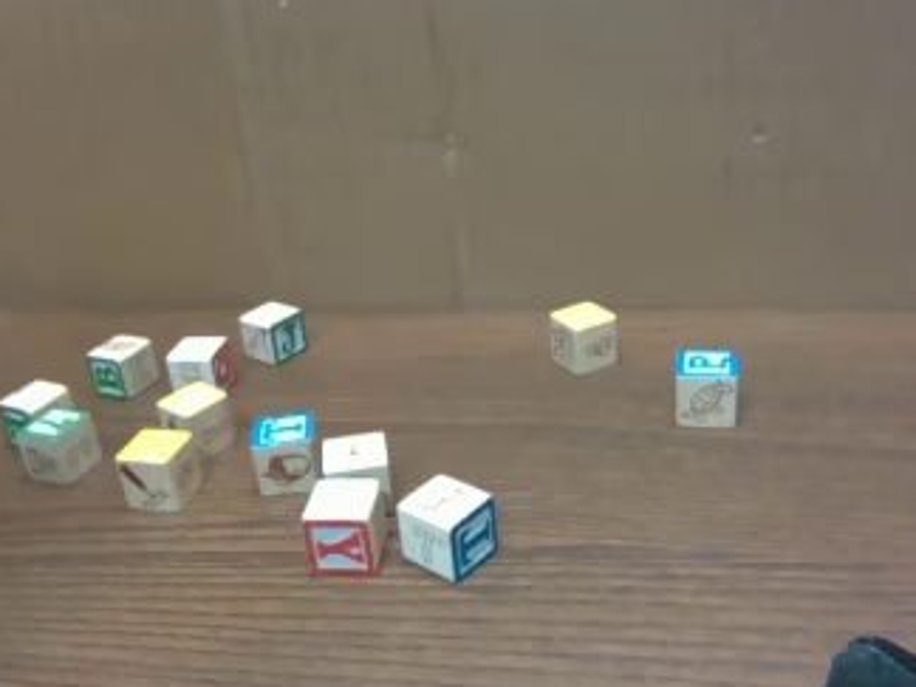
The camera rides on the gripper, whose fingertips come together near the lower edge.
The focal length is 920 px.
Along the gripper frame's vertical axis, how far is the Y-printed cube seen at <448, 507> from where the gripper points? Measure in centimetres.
Shift 15.2 cm down.
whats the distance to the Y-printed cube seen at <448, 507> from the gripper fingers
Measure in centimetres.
Estimated at 29.6 cm.
